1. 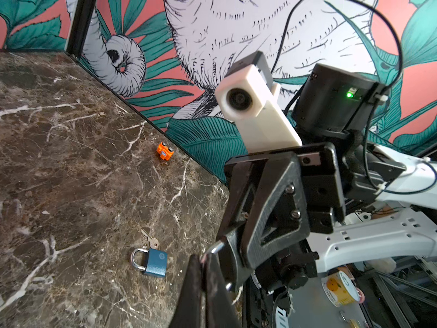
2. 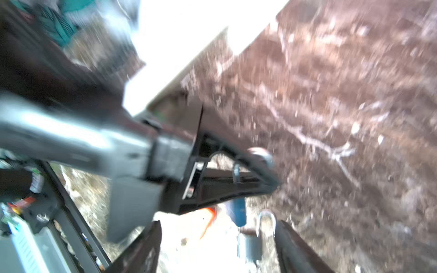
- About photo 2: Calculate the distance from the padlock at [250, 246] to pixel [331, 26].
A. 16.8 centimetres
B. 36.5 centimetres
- B. 36.5 centimetres
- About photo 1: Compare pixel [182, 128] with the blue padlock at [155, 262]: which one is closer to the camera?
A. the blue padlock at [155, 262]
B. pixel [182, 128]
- A. the blue padlock at [155, 262]
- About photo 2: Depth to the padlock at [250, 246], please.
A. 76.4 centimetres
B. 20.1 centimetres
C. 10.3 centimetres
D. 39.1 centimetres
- B. 20.1 centimetres
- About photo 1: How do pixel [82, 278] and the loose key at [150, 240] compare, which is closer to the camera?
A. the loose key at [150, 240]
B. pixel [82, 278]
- B. pixel [82, 278]
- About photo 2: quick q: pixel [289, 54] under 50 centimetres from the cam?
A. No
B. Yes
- B. Yes
